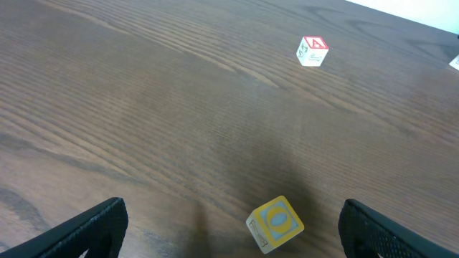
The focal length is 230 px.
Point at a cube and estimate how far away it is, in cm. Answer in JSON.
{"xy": [275, 224], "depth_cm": 17.0}
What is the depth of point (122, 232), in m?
0.094
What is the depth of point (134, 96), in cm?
26.3
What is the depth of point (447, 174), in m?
0.259
